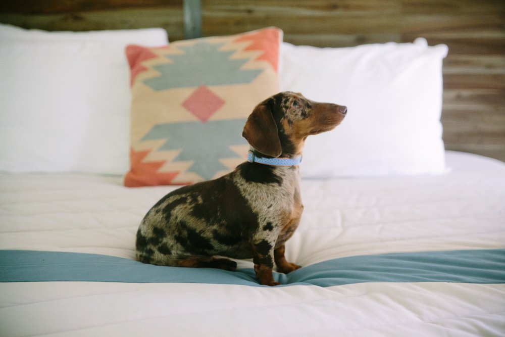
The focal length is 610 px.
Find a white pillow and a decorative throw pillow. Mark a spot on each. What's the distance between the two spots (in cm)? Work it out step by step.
White pillow: at (372, 106), depth ≈ 168.9 cm
Decorative throw pillow: at (197, 105), depth ≈ 162.7 cm
Difference in the image plane ≈ 47.6 cm
Depth difference = 168.9 - 162.7 = 6.2 cm
Total distance = √(difference in the image plane² + depth difference²) = √(47.6² + 6.2²) = 48.0 cm
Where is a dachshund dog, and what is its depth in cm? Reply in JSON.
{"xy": [242, 196], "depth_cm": 119.9}
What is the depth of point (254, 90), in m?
1.629
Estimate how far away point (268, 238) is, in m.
1.173
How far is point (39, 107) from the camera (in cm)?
172.6
